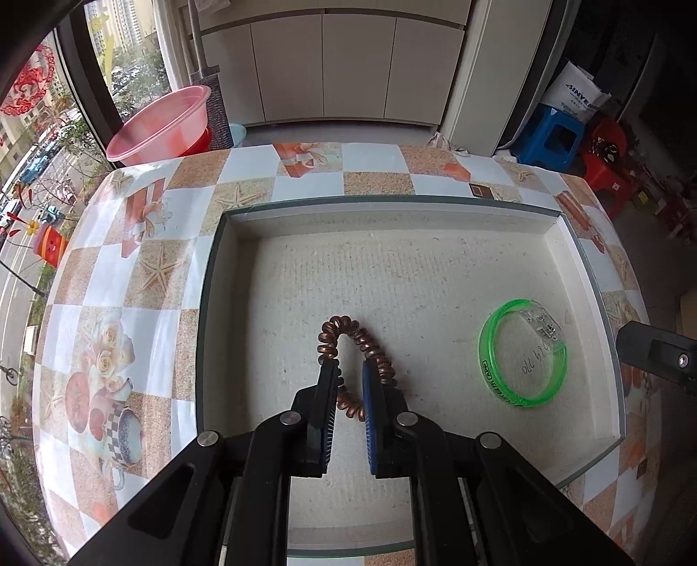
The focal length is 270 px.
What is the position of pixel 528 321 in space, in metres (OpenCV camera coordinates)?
(0.136, 0.018, 0.174)

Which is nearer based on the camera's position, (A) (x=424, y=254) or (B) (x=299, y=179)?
(A) (x=424, y=254)

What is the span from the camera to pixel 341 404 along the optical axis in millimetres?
145

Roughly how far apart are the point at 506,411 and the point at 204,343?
19.4cm

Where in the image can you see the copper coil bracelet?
(349, 331)

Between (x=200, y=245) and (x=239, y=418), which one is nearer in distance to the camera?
(x=239, y=418)

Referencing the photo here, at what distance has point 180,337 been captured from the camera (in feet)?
0.540

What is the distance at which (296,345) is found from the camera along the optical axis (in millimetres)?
164

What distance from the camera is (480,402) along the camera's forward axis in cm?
15.1

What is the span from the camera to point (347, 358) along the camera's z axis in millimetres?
160

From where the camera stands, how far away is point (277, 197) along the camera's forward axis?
0.219 m

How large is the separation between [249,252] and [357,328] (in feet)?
0.326

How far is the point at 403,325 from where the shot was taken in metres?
0.171

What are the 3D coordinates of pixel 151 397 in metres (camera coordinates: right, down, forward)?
(-0.143, 0.071, 0.144)

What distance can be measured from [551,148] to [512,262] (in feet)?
4.938

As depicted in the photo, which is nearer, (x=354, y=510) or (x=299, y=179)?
(x=354, y=510)

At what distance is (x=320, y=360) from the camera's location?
0.149 m

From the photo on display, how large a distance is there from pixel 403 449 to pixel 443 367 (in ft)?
0.328
